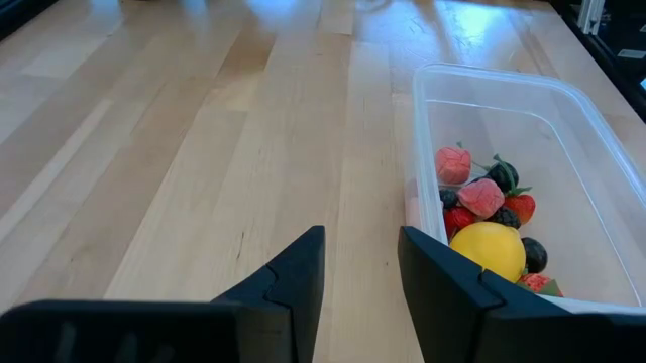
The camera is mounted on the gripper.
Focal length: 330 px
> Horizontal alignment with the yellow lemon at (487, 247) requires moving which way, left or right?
Right
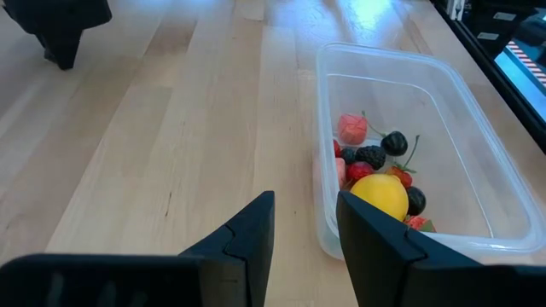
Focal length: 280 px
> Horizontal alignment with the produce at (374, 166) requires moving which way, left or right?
Right
